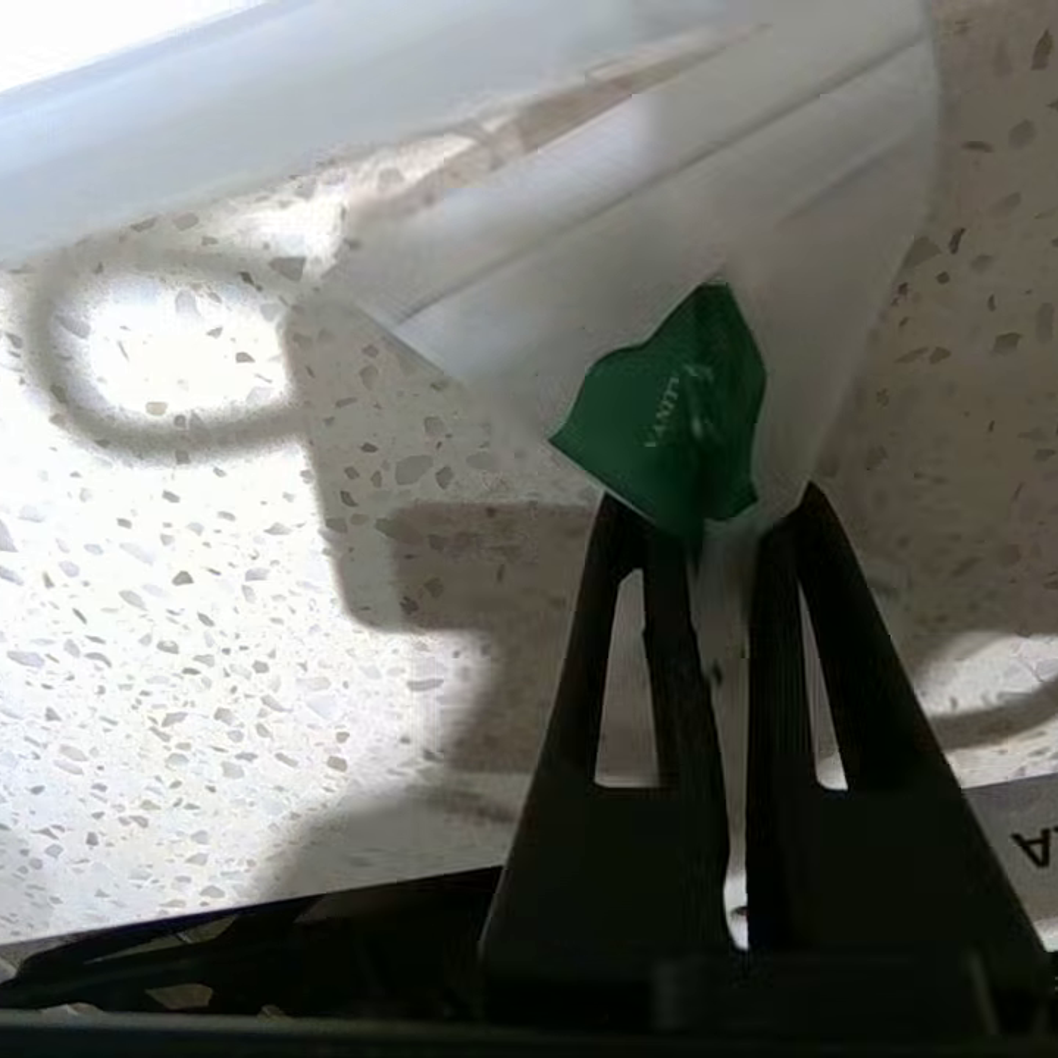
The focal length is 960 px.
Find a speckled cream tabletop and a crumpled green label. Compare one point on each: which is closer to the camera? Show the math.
Speckled cream tabletop: at (59, 616), depth ~ 14.2 cm
Crumpled green label: at (669, 410), depth ~ 10.9 cm
Compare the depths: 10.9 < 14.2
Closer: crumpled green label
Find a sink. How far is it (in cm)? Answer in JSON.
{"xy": [59, 147], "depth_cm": 9.9}
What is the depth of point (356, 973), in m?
0.344
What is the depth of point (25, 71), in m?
0.094
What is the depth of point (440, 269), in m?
0.107
